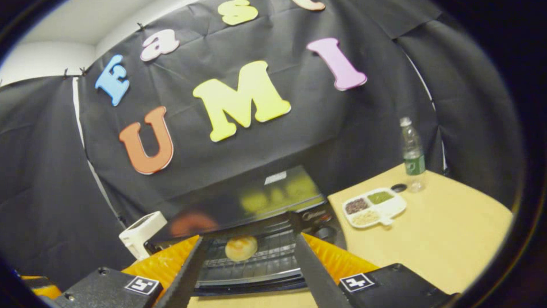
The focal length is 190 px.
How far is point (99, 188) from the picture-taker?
0.673 m

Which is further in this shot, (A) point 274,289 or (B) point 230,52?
(B) point 230,52

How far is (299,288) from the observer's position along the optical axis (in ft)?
0.847

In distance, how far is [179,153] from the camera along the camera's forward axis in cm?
73.4

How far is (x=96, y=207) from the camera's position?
0.577 metres

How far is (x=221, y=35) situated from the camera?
696 millimetres

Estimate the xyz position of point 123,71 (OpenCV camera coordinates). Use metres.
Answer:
(-0.803, -0.558, 0.669)

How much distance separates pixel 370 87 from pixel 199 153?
2.737 feet

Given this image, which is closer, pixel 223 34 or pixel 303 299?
pixel 303 299

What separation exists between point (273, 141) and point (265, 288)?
1.907 feet

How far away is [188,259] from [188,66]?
874mm

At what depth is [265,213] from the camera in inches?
10.12

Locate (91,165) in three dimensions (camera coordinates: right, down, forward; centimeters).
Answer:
(-105.1, 5.3, 67.2)

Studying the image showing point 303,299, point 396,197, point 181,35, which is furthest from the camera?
point 181,35

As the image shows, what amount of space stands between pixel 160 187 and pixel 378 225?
34.86 inches

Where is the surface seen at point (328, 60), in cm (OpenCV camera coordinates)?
(25.6, -46.5, 69.2)

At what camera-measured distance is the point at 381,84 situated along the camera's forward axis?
2.300 feet

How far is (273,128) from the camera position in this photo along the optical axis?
0.730 m

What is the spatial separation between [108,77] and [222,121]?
834 mm

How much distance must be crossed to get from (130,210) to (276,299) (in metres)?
0.951

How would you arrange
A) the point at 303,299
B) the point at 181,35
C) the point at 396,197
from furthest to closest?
the point at 181,35 > the point at 396,197 > the point at 303,299

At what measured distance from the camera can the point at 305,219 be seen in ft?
0.774

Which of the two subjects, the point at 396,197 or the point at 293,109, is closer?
the point at 396,197
